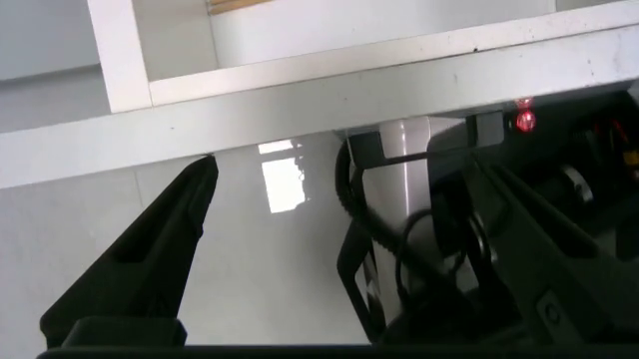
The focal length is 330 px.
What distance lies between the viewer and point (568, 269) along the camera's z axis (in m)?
0.07

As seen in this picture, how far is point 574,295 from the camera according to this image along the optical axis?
0.239ft

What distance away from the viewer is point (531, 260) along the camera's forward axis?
8.8cm

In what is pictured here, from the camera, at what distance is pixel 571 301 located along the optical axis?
0.242 feet

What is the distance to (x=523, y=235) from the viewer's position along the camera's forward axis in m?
0.09

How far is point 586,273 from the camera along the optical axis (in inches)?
2.92
